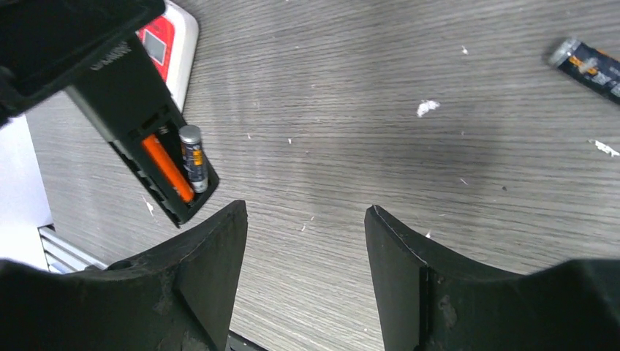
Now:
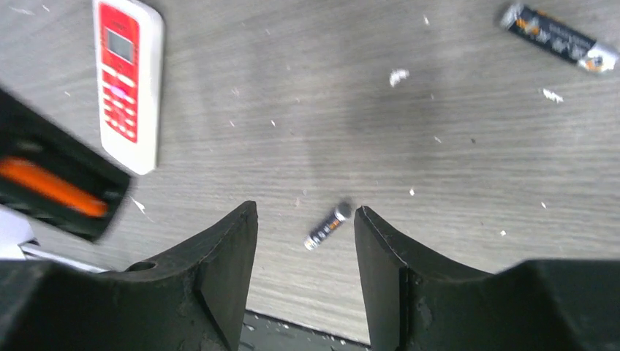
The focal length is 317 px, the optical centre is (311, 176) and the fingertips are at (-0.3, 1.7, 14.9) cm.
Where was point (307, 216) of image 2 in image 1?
[312, 244]
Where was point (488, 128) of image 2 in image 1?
[523, 176]
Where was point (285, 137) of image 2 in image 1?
[300, 157]
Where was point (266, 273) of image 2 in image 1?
[261, 298]
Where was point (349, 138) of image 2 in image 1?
[365, 167]
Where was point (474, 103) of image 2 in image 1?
[509, 146]
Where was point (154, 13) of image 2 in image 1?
[191, 19]
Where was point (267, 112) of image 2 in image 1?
[285, 129]
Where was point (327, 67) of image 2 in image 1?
[353, 89]
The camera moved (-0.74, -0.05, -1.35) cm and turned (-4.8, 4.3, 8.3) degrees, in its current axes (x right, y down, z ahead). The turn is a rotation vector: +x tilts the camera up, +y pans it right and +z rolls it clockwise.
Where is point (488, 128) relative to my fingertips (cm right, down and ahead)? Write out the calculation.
In image 1: (523, 176)
Lens distortion: small
With the camera's turn undone = (523, 176) rotated by (4.8, -4.3, -8.3) degrees = (488, 122)
Shift in y = 122 − 128 = -6 px, too small to triangulate
Depth ≈ 14.7 cm
Right of the camera = (x − centre x) × depth ÷ focal length = (488 − 311) × 14.7 ÷ 317 = 8.2 cm
Down from the camera = (y − centre y) × depth ÷ focal length = (128 − 176) × 14.7 ÷ 317 = -2.2 cm
From the fingertips = (right, down, depth) − fingertips = (8.2, -2.2, 14.7) − (-0.3, 1.7, 14.9) = (8.5, -3.9, -0.2) cm
Between the fingers? no
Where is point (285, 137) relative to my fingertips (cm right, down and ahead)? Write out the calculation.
In image 1: (300, 157)
Lens distortion: small
With the camera's turn undone = (300, 157) rotated by (4.8, -4.3, -8.3) degrees = (271, 134)
Shift in x = 271 − 285 = -14 px
Pixels from centre = 271 − 311 = -40 px
Depth = (focal length × move right − pixels from centre × move ahead) ÷ shift = (317 × (-0.74) − (-40) × (-1.35)) ÷ (-14) = (-234.58 − 54) ÷ (-14) = -288.58 ÷ (-14) = 20.6 cm
Right of the camera = (x − centre x) × depth ÷ focal length = (285 − 311) × 20.6 ÷ 317 = -1.7 cm
Down from the camera = (y − centre y) × depth ÷ focal length = (137 − 176) × 20.6 ÷ 317 = -2.5 cm
From the fingertips = (right, down, depth) − fingertips = (-1.7, -2.5, 20.6) − (-0.3, 1.7, 14.9) = (-1.4, -4.2, 5.7) cm
Between the fingers? no
